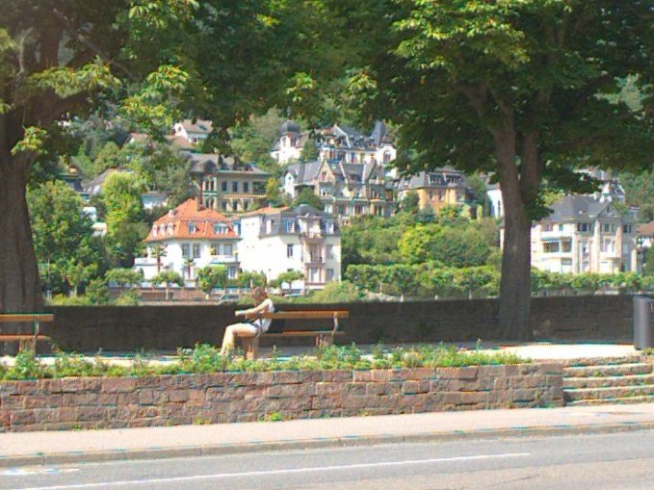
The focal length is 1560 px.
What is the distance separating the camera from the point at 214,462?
16560 mm

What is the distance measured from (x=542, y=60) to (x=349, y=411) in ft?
50.3

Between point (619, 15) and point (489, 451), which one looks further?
point (619, 15)

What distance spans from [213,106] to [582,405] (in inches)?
323

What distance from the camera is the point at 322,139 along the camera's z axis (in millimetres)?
28522

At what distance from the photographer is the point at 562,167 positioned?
34.9 meters

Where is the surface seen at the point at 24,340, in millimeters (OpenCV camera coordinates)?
(-4502, 1343, 22986)

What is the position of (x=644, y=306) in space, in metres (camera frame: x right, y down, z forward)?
(6.02, 1.12, 29.57)

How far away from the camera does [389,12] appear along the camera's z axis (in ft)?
104

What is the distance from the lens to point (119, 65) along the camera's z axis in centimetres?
2592

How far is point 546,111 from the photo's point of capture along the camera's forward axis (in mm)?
34418

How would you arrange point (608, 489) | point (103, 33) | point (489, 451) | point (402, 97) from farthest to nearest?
point (402, 97) → point (103, 33) → point (489, 451) → point (608, 489)

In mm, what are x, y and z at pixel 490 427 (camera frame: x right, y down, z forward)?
(2222, 2372, 21117)

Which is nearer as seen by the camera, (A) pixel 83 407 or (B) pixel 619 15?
(A) pixel 83 407

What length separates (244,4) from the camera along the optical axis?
28.2 meters

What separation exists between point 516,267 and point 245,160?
894 centimetres

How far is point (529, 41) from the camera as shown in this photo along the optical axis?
3152 cm

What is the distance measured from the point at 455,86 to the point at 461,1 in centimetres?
474

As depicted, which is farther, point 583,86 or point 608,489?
point 583,86

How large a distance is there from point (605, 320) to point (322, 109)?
1110cm

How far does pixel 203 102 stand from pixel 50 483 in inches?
540

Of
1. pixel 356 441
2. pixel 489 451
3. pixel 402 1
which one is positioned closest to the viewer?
pixel 489 451

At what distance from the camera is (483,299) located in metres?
37.3
